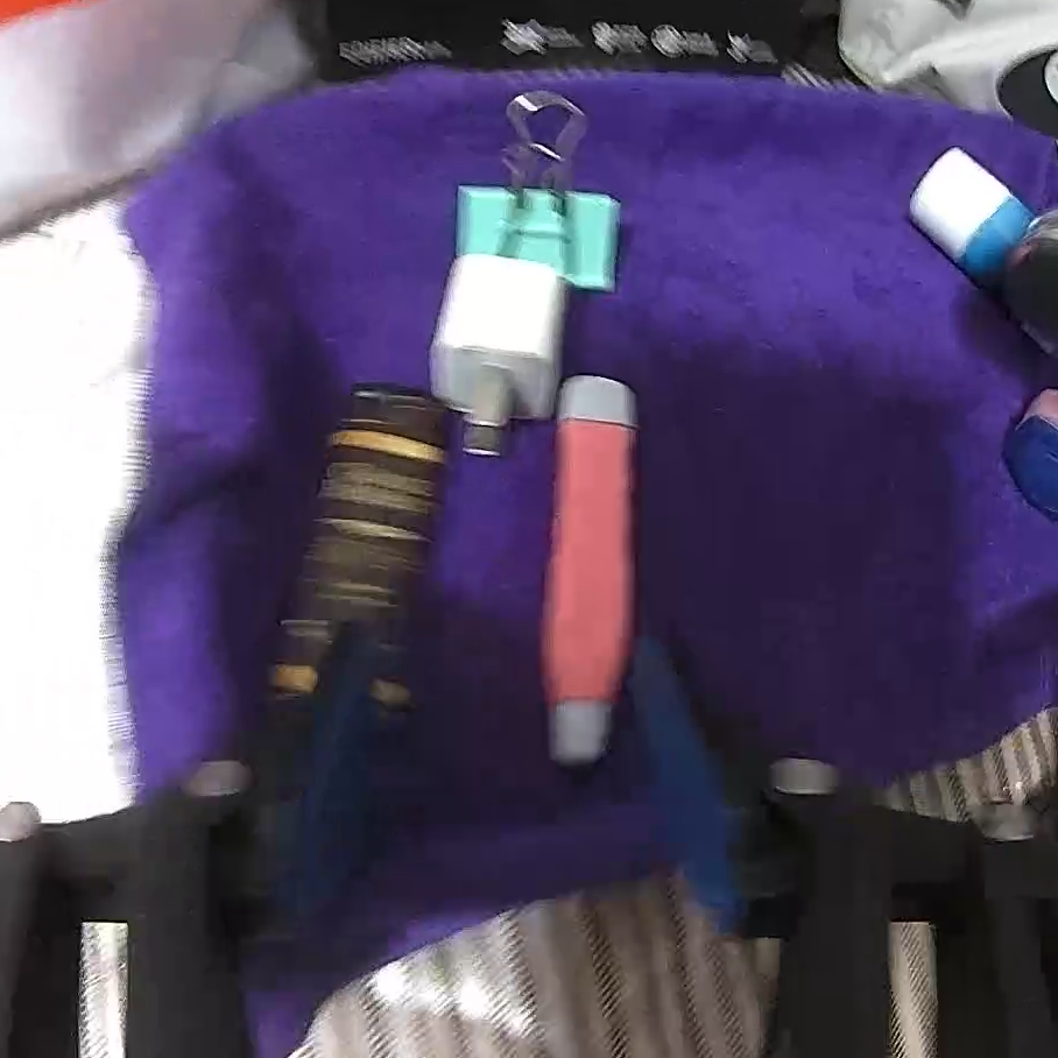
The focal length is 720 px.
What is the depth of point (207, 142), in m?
0.18
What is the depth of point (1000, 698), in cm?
14.3
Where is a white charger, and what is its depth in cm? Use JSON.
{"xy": [502, 309], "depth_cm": 16.0}
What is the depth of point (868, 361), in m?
0.19
